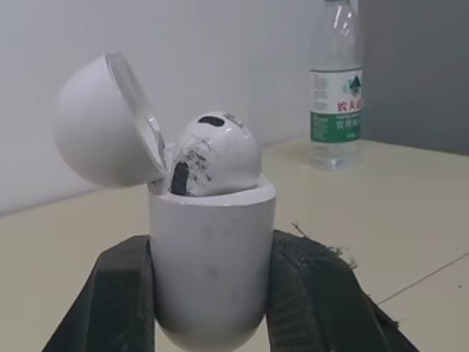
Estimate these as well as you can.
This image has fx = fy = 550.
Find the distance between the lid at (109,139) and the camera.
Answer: 8.1 centimeters or so.
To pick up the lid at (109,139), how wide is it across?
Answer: Something like 1.5 centimeters.
